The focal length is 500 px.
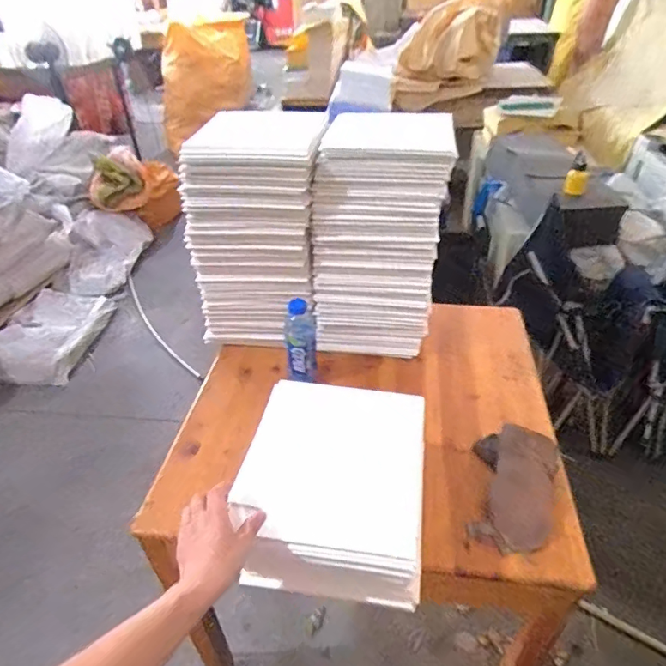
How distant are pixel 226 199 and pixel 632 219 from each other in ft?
4.298

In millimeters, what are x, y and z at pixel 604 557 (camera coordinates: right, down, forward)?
(953, 787, 1741)

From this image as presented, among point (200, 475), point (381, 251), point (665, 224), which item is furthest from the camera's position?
point (665, 224)

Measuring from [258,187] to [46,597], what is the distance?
1.485m

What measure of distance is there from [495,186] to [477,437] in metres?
1.384

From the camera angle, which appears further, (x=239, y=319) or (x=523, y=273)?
(x=523, y=273)

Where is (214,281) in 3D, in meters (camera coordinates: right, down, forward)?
(-0.276, -0.119, 1.161)

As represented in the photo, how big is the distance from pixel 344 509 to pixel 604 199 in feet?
4.705

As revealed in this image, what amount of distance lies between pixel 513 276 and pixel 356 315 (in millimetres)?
632

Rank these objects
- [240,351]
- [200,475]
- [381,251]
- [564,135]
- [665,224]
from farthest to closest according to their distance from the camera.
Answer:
[564,135]
[665,224]
[240,351]
[381,251]
[200,475]

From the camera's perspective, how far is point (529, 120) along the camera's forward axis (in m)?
2.395

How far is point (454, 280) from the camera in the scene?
7.063 ft

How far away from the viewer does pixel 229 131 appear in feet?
3.848

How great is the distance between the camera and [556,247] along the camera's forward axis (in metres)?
1.527

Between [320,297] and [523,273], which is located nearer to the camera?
[320,297]

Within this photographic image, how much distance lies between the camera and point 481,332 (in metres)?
1.278

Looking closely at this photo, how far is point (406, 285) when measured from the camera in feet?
3.727

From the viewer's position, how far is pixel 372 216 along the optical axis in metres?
1.063

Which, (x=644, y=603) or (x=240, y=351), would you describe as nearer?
(x=240, y=351)

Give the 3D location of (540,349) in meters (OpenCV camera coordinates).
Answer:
(0.711, 0.057, 1.702)

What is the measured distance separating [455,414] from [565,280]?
77.3cm

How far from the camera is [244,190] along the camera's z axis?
103.3cm

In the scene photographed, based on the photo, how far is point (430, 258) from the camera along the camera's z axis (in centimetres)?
108.2
